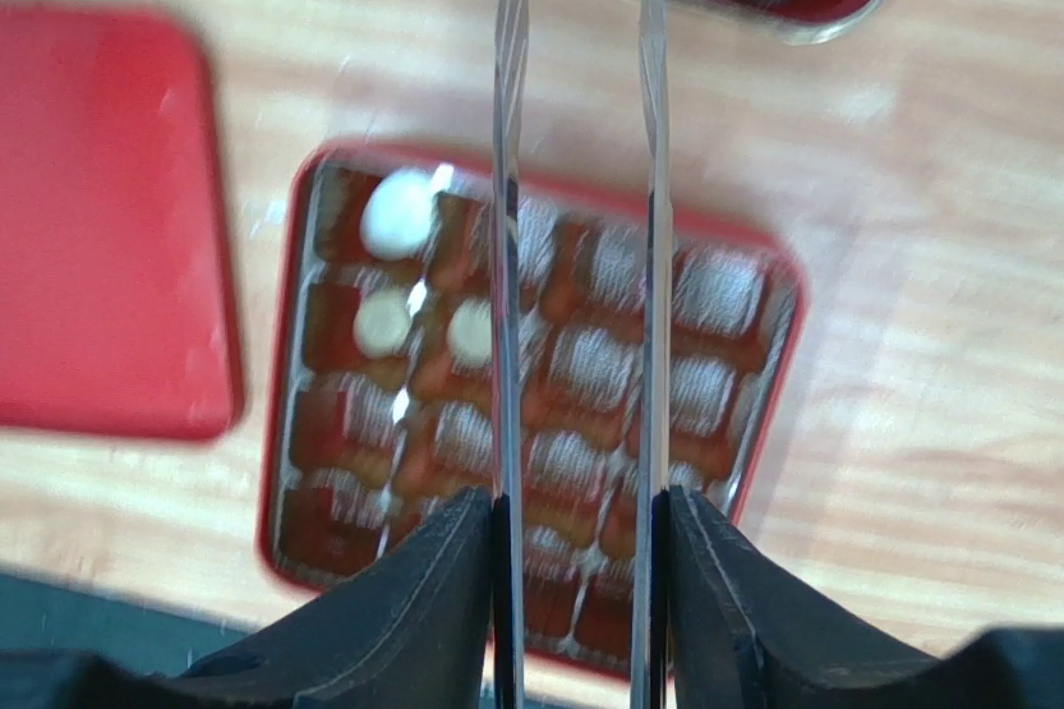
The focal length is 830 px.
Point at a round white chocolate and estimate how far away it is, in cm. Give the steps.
Pixel: (396, 222)
Opposite edges: (398, 171), (398, 258)
Size in the image = 258 - 171 = 87 px
Real size ≈ 3.2 cm
Distance from the camera = focal length × real size / size in the image = 830 × 3.2 / 87 = 30.5 cm
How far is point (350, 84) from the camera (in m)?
0.33
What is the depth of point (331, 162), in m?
0.29
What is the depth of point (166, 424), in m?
0.39
